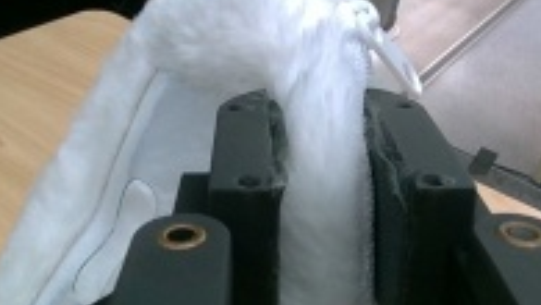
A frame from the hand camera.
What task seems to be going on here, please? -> Gripping a soft, fluffy item
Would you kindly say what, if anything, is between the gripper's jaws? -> The gripper has part of a white, furry item between its jaws.
Need depth of point 475,234 from the camera. (in m) -> 0.073
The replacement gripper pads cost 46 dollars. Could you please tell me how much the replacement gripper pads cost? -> The replacement gripper pads cost 46 dollars.
Compare point 459,18 with the spot at 264,40: which one is closer to the camera? -> spot at 264,40
If I'm looking through this camera, how far away is point 289,65? (in m) -> 0.110
Which is at less depth: point 251,148 or point 528,284? -> point 528,284
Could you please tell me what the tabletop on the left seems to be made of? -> It seems to be made of light-coloured wood or a wood-look material.
